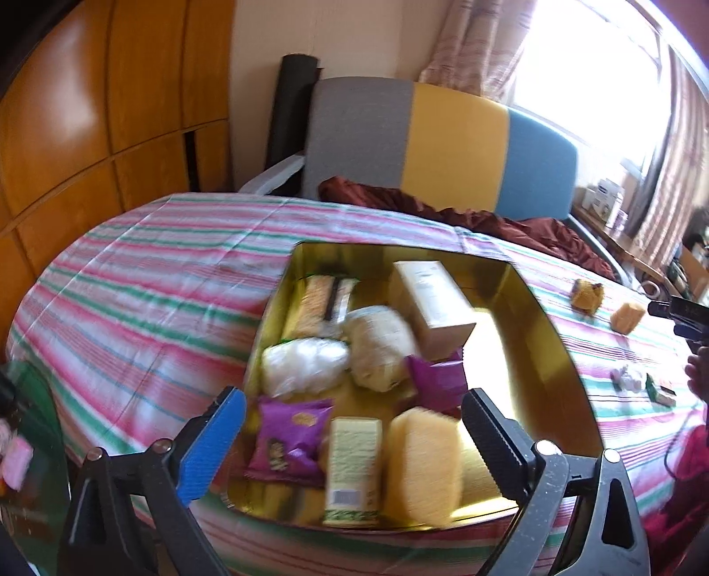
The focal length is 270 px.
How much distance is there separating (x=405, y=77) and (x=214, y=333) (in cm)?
124.6

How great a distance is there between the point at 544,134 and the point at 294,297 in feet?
3.789

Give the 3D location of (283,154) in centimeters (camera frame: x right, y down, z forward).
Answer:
(-28.6, -63.6, 96.5)

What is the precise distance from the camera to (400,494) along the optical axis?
0.114 metres

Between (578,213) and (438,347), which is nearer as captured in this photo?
(438,347)

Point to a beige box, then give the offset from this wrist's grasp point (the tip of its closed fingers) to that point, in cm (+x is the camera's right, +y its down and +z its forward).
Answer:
(432,306), offset (7.0, -3.8, 10.1)

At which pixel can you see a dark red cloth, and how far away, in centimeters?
[488, 222], 49.6 centimeters

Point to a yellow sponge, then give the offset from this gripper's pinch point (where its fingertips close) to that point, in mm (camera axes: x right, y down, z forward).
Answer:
[421, 465], offset (36, 46, -8)

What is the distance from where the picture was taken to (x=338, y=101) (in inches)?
31.39

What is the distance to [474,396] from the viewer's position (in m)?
0.096

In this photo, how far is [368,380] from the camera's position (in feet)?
0.666

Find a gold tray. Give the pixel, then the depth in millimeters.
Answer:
(550, 337), 227 millimeters

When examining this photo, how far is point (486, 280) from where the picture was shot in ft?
1.072

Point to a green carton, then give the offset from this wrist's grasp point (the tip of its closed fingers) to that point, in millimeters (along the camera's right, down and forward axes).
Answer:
(352, 470), offset (0, 60, 11)

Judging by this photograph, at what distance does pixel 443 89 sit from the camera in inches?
28.56

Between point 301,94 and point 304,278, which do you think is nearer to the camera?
point 304,278

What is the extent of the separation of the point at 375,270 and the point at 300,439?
22.2cm

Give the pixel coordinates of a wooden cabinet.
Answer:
[89, 111]

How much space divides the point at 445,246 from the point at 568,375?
0.951 ft

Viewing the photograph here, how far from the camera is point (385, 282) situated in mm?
335

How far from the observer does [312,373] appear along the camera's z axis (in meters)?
0.198

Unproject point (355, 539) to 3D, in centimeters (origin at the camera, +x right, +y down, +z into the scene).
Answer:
(0.2, 15.5, 13.5)

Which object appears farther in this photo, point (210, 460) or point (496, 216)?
point (496, 216)
